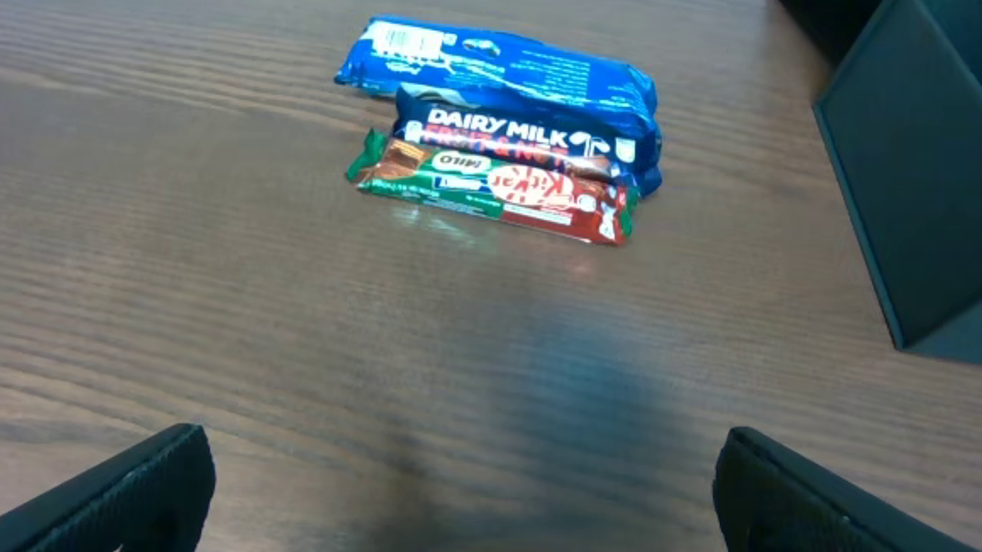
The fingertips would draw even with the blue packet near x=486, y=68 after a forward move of 23.3 cm.
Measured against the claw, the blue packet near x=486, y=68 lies right.
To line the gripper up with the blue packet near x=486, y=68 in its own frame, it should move 1.4 cm right and 3.6 cm up.
